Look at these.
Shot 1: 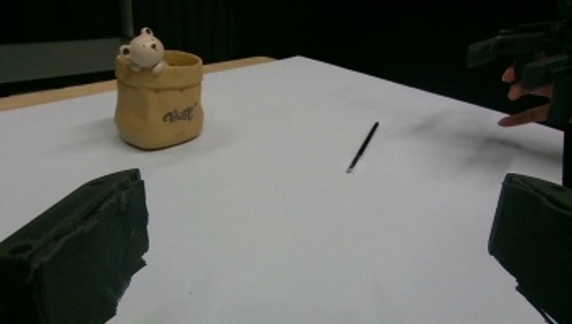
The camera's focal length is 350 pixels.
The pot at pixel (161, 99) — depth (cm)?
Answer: 31.6 centimeters
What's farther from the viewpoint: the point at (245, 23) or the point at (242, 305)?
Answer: The point at (245, 23)
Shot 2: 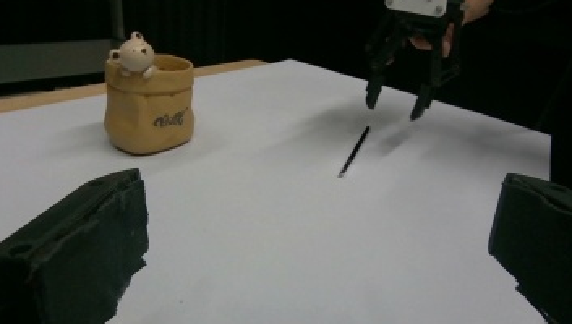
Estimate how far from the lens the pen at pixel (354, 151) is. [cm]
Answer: 39.8 centimeters
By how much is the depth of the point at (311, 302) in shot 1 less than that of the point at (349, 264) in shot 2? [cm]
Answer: 3.6 centimeters
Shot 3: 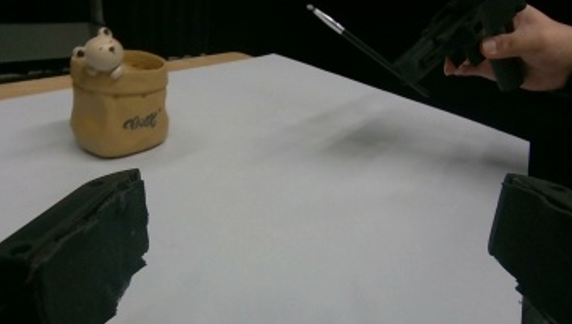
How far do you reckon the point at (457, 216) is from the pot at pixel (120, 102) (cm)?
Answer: 32.0 centimeters
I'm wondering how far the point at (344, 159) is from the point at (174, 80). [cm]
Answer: 28.2 centimeters
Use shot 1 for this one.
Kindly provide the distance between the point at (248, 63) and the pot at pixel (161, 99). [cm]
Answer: 45.4 centimeters
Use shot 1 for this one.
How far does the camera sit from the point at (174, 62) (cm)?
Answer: 36.5 centimeters
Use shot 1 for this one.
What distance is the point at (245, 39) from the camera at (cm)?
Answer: 160.7 centimeters
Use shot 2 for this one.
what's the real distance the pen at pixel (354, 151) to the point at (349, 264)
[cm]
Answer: 18.2 centimeters
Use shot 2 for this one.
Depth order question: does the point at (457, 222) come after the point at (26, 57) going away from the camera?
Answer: No
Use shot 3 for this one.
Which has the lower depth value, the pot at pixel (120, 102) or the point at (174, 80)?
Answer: The pot at pixel (120, 102)
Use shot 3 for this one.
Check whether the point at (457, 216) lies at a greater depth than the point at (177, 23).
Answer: No
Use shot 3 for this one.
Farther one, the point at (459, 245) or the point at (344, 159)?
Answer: The point at (344, 159)
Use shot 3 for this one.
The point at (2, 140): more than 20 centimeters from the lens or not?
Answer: Yes
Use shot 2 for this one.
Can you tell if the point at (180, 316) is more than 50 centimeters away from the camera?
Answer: No
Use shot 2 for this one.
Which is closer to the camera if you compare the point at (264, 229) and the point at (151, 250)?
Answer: The point at (151, 250)
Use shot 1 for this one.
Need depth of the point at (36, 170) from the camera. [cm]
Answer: 28.2 centimeters
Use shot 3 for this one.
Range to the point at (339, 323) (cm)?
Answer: 20.7 centimeters
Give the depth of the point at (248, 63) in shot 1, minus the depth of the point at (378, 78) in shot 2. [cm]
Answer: 34.2 centimeters
